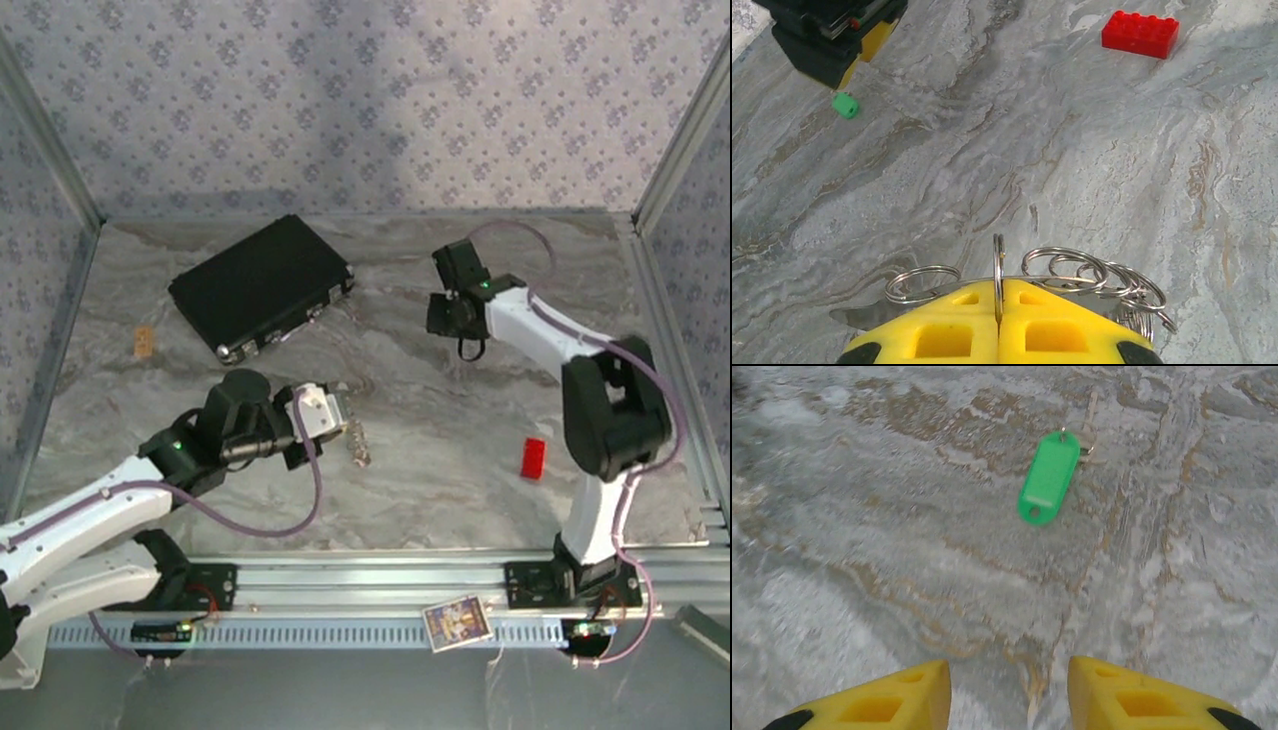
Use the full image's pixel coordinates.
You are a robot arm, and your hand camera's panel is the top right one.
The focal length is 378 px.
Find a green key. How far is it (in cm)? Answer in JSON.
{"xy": [846, 105], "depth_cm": 42.8}
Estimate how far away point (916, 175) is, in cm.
34.8
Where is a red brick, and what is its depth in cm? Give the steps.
Position in the image: (1141, 33)
Endpoints: (1104, 26), (1177, 40)
Span in pixels = sqrt((1177 - 1104)^2 + (40 - 26)^2) = 74 px
Real span: about 6.8 cm
Depth = focal length * real span / span in pixels = 378 * 6.8 / 74 = 34.7 cm
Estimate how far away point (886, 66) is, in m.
0.458
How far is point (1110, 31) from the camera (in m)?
0.365
